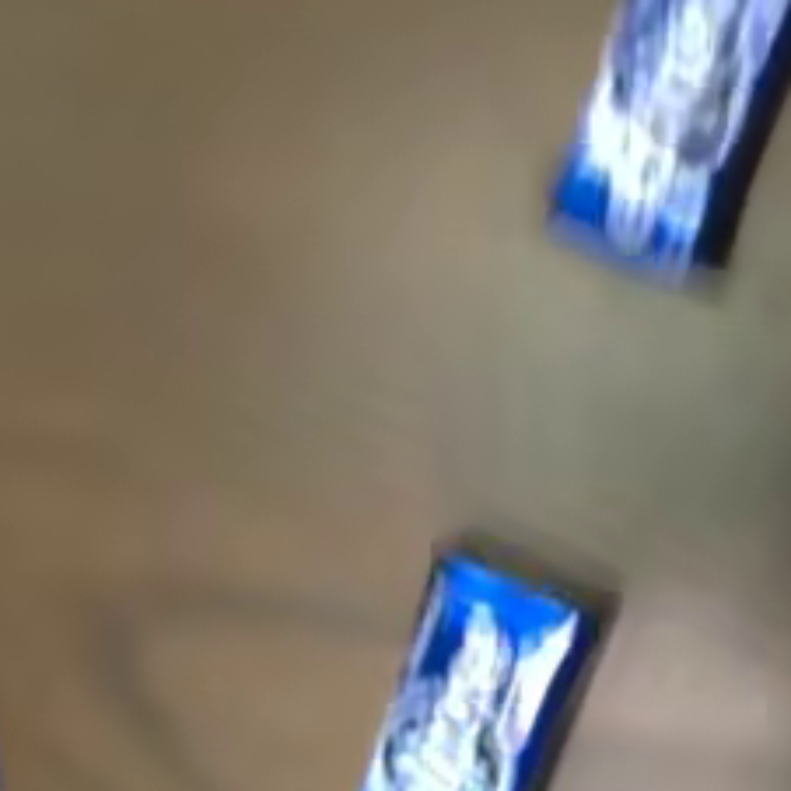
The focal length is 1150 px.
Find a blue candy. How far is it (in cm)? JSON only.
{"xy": [463, 743], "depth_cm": 24.4}
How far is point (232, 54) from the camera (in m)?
0.29
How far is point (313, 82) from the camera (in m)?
0.29
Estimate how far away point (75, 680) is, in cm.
29.5
